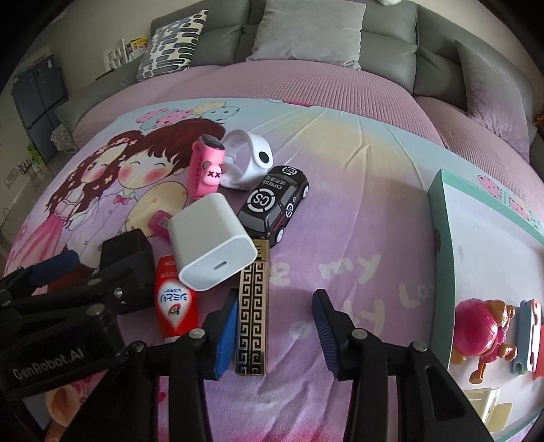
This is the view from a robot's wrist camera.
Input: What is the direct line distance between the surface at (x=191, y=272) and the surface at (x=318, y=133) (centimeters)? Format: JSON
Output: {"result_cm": 20.1}
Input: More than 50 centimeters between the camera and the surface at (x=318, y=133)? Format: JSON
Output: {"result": false}
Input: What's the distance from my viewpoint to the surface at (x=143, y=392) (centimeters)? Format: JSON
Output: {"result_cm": 4.5}
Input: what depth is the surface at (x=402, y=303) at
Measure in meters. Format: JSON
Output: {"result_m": 0.115}
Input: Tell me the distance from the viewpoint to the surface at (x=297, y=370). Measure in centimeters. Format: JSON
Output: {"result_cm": 9.8}
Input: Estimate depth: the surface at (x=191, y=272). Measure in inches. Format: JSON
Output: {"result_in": 3.8}
